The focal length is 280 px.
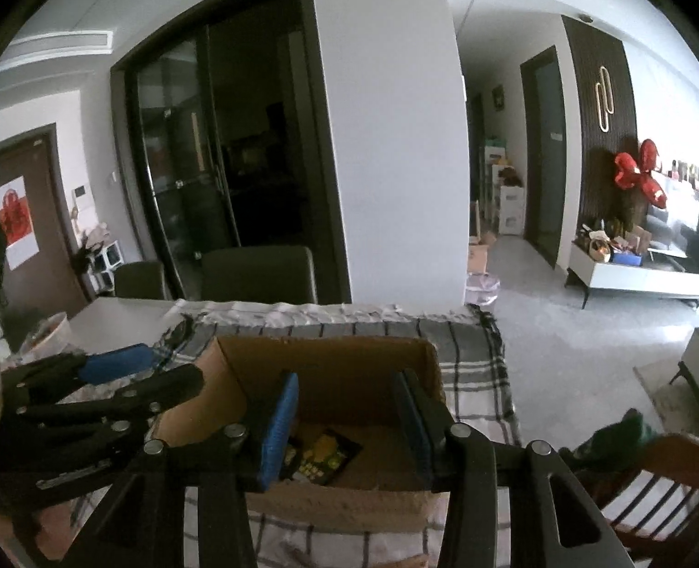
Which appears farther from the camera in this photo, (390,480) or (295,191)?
(295,191)

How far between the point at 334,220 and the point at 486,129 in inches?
140.73

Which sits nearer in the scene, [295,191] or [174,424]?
[174,424]

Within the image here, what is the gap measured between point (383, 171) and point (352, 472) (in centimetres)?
115.3

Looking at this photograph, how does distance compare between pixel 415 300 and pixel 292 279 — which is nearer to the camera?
pixel 292 279

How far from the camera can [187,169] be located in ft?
4.785

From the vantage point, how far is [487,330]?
17.98 inches

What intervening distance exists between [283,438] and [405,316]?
0.482 meters

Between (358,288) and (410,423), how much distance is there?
138.1 centimetres

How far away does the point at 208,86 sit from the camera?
1.180m

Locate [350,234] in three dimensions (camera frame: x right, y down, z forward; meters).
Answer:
(0.004, -0.234, 1.340)

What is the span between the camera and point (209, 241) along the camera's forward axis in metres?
1.676

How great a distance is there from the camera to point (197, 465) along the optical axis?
2.31 inches

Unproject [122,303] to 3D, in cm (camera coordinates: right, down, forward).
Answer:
(-82.4, 5.8, 78.4)

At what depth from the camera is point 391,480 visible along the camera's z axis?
25.3cm

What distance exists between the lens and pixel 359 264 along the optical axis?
140.2cm

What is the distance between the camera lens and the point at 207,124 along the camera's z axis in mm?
1292

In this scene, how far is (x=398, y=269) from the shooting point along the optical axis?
54.08 inches

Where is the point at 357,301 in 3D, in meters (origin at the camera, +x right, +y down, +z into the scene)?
(0.040, 0.093, 1.506)

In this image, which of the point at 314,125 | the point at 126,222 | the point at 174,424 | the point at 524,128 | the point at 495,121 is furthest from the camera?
the point at 495,121

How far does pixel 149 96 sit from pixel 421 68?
1.681 metres

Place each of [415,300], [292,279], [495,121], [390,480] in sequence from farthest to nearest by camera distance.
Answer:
[495,121]
[415,300]
[292,279]
[390,480]

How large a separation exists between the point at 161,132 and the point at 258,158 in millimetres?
775
